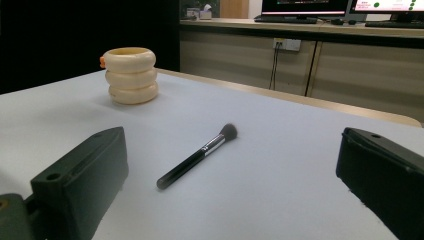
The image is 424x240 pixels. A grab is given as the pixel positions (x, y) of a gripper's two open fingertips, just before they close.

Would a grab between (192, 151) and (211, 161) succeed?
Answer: Yes

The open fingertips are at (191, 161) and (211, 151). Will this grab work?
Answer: No

